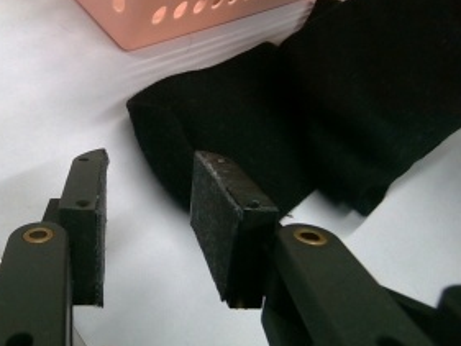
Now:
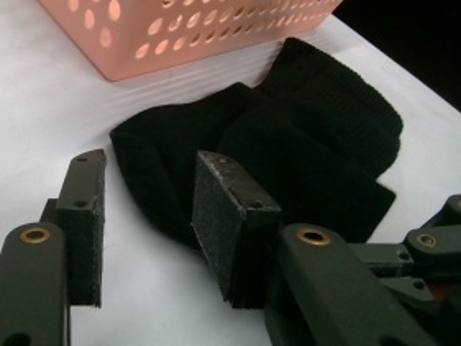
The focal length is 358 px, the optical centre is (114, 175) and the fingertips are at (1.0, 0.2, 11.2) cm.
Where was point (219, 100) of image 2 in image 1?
[244, 62]
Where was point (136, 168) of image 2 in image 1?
[158, 141]
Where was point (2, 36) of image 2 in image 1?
[8, 7]
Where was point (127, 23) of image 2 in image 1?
out of view
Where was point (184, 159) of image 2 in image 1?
[206, 132]
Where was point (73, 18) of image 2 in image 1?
out of view
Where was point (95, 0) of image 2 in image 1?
out of view
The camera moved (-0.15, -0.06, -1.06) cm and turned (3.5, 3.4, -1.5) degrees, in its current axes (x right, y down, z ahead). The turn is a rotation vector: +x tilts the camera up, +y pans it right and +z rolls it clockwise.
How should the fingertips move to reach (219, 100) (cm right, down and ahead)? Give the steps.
Same point in image 1: (244, 62)
Lens distortion: small
Without the rotation = (244, 62) rotated by (-3.5, -3.4, 1.5) degrees = (221, 91)
Parallax in y = 91 - 100 = -9 px, too small to triangulate
Depth ≈ 21.2 cm
Right of the camera = (x - centre x) × depth / focal length = (219 - 114) × 21.2 / 358 = 6.2 cm
Down from the camera = (y - centre y) × depth / focal length = (100 - 175) × 21.2 / 358 = -4.4 cm
From the fingertips = (right, down, depth) - fingertips = (6.2, -4.4, 21.2) - (1.0, 0.2, 11.2) = (5.2, -4.6, 10.0) cm
If I closed now, would that point be between the fingertips? no
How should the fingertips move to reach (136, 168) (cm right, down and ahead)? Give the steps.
Same point in image 1: (158, 141)
Lens distortion: small
Without the rotation = (158, 141) rotated by (-3.5, -3.4, 1.5) degrees = (137, 164)
Parallax in y = 164 - 168 = -4 px, too small to triangulate
Depth ≈ 16.3 cm
Right of the camera = (x - centre x) × depth / focal length = (136 - 114) × 16.3 / 358 = 1.0 cm
Down from the camera = (y - centre y) × depth / focal length = (168 - 175) × 16.3 / 358 = -0.3 cm
From the fingertips = (right, down, depth) - fingertips = (1.0, -0.3, 16.3) - (1.0, 0.2, 11.2) = (0.0, -0.5, 5.1) cm
If I closed now, would that point be between the fingertips? no
